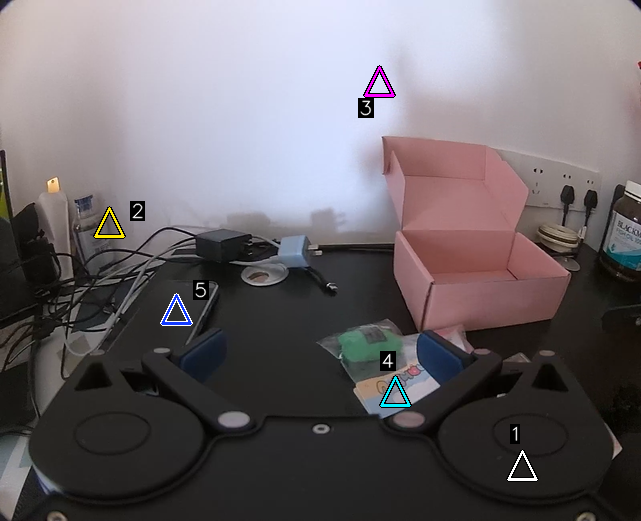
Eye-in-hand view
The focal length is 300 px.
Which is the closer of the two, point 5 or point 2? The nearer one is point 5.
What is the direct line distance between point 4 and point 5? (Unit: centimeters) That's roughly 21.9cm.
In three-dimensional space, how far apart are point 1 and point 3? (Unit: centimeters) About 43.9cm, straight-line.
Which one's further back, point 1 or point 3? It's point 3.
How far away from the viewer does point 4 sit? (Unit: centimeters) 18.1cm.
